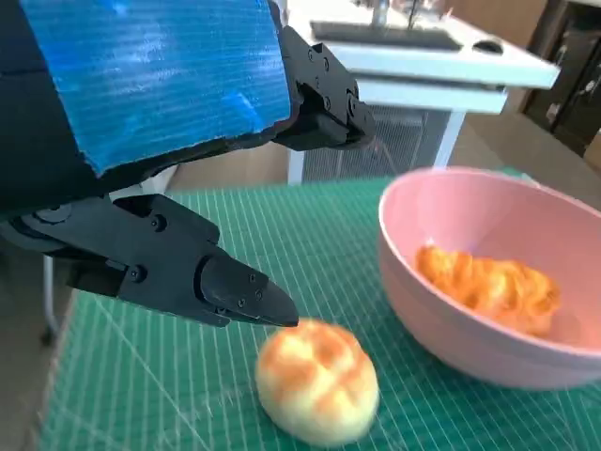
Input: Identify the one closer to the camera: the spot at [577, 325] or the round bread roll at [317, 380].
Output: The round bread roll at [317, 380]
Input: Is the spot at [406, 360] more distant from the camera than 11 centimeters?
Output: Yes
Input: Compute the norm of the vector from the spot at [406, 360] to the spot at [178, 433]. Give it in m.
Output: 0.165 meters
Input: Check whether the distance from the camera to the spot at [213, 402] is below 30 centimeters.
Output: Yes
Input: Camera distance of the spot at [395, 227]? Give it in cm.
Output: 29.6 centimeters
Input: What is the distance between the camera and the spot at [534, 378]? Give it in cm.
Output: 19.9 centimeters
